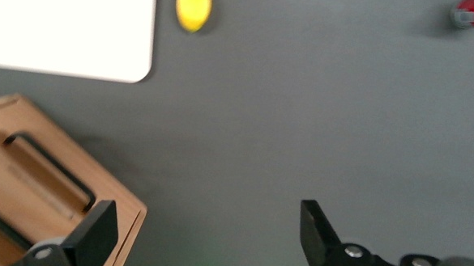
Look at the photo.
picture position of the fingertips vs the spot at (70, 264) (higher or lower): Higher.
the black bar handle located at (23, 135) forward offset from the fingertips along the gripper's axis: 12.6 inches.
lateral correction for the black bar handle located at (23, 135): Left 12.0 inches.
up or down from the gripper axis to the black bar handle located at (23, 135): Down.
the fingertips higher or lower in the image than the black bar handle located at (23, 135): Lower.
